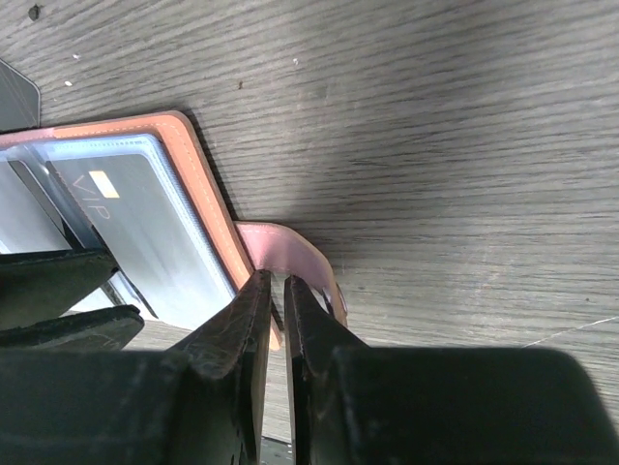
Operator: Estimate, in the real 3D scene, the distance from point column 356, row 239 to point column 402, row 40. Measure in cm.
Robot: 5.8 cm
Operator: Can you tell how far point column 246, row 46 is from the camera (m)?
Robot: 0.099 m
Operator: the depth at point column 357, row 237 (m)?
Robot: 0.126 m
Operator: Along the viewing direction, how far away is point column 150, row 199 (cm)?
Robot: 13.6 cm
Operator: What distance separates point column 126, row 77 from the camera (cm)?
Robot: 11.7 cm
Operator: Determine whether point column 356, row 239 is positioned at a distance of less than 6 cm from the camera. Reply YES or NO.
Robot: NO
